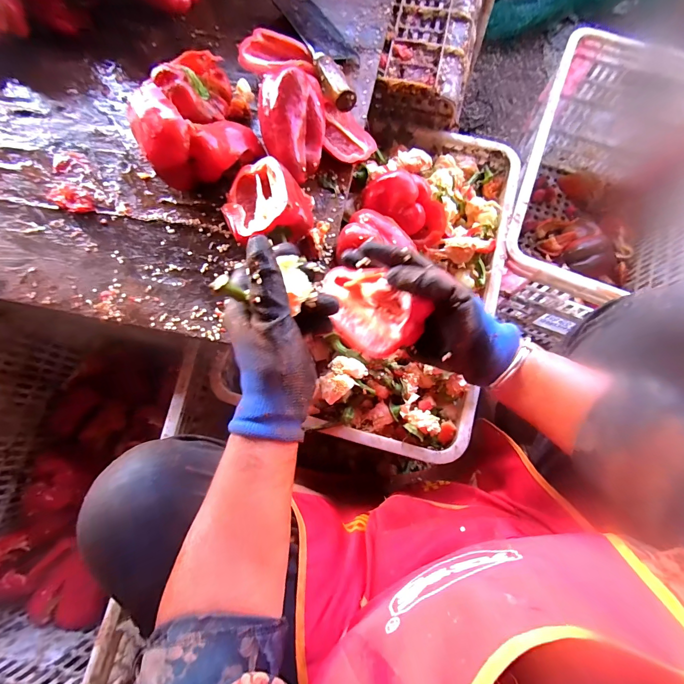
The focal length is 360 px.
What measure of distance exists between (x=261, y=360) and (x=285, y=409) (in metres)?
0.04

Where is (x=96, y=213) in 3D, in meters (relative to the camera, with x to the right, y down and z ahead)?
(-0.325, -0.170, 0.475)

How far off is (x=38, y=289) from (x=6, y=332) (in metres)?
0.21

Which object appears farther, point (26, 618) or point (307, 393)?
point (26, 618)

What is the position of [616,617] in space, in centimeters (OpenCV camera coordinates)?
(14.3, 14.4, 18.7)

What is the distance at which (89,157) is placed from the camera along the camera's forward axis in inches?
19.76

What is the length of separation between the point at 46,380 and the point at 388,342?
66.2cm

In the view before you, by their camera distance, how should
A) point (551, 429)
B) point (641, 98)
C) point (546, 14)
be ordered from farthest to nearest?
1. point (546, 14)
2. point (641, 98)
3. point (551, 429)

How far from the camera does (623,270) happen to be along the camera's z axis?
31.83 inches

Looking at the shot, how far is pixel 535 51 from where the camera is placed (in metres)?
1.03

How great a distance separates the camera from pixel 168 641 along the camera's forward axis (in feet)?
0.77

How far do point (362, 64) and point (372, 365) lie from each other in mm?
456

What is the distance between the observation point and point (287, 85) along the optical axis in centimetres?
44.2

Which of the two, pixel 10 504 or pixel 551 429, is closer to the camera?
pixel 551 429

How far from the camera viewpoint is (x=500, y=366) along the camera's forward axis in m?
0.33

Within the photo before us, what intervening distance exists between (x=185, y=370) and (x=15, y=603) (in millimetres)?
536

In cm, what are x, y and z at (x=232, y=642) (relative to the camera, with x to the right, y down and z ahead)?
(-7.2, 19.9, 23.8)

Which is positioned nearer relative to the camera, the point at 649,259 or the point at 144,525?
the point at 144,525

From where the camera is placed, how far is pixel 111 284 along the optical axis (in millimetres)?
451

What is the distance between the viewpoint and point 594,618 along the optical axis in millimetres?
183

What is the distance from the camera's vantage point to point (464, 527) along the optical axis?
0.34 meters

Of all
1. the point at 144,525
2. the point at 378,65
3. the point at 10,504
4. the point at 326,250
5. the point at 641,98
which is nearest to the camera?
the point at 144,525

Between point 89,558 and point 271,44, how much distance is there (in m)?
0.64
